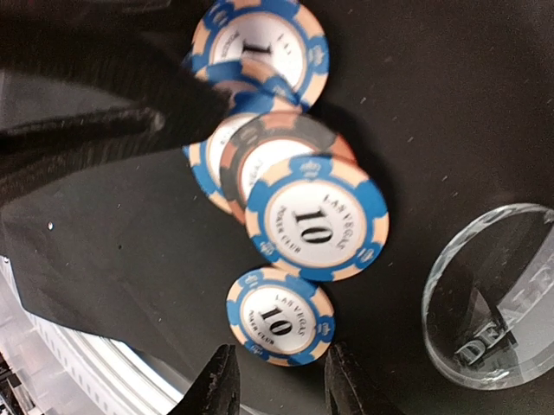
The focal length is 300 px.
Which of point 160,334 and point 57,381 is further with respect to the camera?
point 57,381

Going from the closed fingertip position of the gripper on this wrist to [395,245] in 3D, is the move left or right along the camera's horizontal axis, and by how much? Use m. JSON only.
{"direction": "right", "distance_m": 0.032}

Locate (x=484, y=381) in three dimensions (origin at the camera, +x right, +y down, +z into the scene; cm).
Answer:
(6.7, 5.8, 6.8)

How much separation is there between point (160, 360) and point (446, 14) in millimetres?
188

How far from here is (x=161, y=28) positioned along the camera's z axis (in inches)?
3.45

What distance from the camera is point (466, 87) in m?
0.065

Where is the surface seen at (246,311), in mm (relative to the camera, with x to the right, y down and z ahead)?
(-12, 38, 101)

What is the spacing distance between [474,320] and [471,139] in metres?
0.053

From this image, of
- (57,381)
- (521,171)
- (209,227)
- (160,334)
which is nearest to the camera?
(521,171)

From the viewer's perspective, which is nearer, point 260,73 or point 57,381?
point 260,73

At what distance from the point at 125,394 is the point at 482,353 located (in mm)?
209

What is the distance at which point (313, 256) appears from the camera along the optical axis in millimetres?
84

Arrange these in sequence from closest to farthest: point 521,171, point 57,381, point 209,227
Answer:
1. point 521,171
2. point 209,227
3. point 57,381

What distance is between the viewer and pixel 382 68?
0.073m

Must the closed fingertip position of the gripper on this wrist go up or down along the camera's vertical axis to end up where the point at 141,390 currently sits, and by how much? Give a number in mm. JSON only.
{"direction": "down", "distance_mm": 63}

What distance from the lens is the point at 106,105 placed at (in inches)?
4.47

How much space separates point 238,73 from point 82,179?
0.108m

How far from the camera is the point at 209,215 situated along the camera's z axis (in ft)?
0.334

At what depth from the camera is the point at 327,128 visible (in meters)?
0.071

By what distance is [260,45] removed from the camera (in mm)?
72

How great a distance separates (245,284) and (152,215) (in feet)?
0.158

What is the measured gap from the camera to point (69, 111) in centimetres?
12.4

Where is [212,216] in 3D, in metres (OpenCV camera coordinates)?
(-0.023, 0.004, 0.102)

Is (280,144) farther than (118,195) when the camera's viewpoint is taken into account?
No

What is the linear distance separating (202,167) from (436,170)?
0.068 m

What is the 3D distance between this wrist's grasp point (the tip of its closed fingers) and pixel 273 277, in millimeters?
29

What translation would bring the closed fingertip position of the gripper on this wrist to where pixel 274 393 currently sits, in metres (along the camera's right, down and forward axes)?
(-0.003, 0.026, 0.012)
